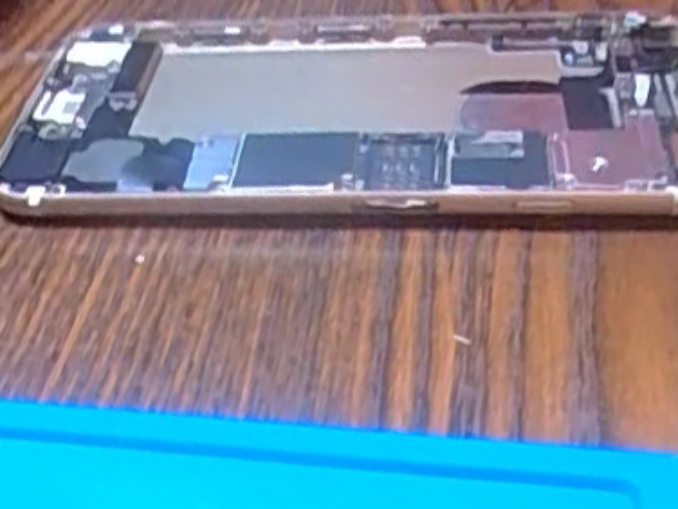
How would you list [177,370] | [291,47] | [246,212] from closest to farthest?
1. [177,370]
2. [246,212]
3. [291,47]

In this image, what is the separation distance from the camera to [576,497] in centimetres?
13.8

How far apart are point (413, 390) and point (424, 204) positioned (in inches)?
1.60

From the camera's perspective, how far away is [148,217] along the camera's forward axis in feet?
0.62

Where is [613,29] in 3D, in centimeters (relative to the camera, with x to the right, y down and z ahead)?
(5.9, -4.9, 22.6)

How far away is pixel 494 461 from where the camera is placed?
14.2 cm

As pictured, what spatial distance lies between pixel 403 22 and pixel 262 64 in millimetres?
34

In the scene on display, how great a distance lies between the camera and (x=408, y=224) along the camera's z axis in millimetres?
187

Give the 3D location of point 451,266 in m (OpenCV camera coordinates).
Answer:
(0.020, 0.002, 0.181)

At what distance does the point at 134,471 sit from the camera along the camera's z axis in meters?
0.15

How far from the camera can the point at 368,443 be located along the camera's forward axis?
0.476 feet

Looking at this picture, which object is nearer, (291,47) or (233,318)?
(233,318)

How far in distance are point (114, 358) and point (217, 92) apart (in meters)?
0.10

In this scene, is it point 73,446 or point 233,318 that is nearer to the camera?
point 73,446

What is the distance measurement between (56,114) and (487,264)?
95mm

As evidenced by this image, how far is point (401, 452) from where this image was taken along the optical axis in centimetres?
14.4

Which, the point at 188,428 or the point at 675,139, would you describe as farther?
the point at 675,139

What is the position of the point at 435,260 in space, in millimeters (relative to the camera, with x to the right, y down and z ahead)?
(17, 1, 181)

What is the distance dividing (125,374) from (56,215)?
0.04m

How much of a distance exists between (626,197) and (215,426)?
8.1 centimetres

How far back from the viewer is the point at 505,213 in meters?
0.18

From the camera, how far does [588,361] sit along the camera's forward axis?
15.9 centimetres

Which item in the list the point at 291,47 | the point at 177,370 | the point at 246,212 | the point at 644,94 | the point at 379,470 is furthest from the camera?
the point at 291,47
